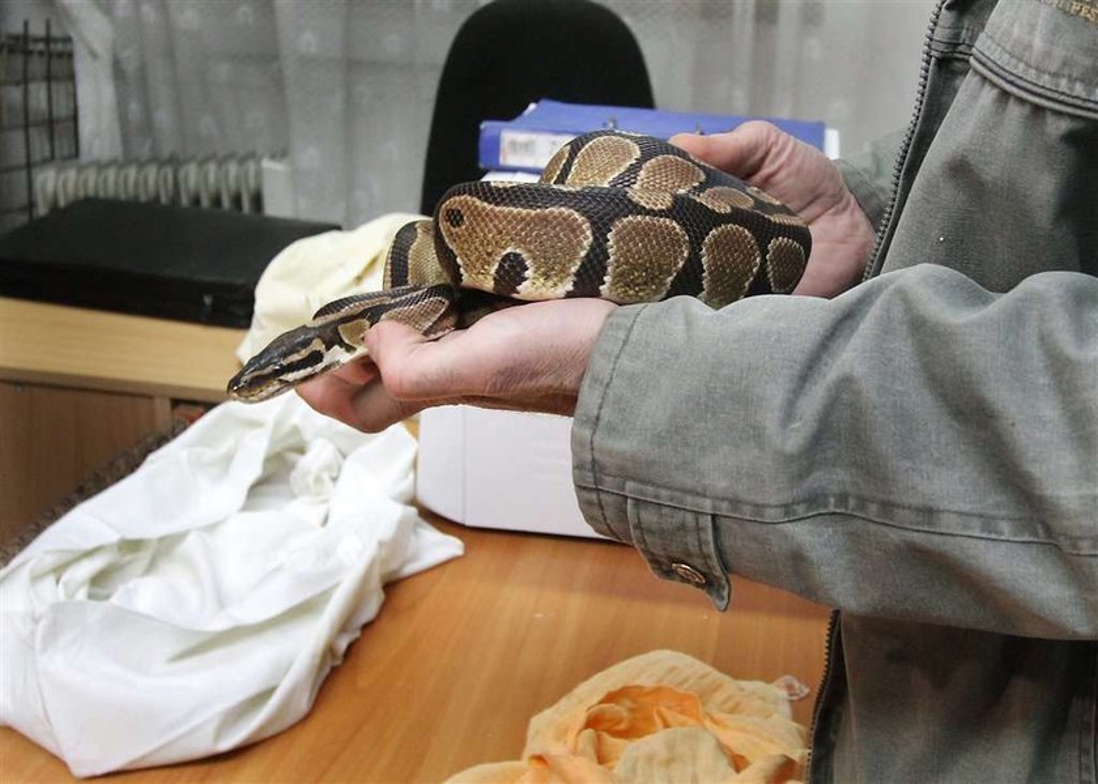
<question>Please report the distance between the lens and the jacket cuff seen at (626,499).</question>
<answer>85 centimetres.</answer>
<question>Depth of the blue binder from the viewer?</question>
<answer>140 centimetres.</answer>
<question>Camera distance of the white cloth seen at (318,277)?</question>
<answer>146 centimetres.</answer>
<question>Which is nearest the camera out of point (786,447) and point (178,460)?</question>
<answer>Point (786,447).</answer>
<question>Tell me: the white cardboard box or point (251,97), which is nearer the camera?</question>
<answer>The white cardboard box.</answer>
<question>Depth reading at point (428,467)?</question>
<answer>130 centimetres.</answer>
